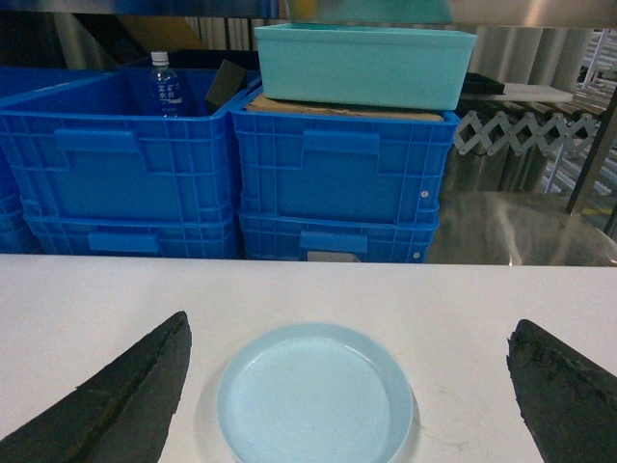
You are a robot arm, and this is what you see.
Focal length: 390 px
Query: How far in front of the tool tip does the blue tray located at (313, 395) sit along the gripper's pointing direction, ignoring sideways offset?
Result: 7.0 inches
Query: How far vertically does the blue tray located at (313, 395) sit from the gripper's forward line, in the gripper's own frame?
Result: 10.1 inches down
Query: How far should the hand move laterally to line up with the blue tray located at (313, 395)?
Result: 0.5 inches left
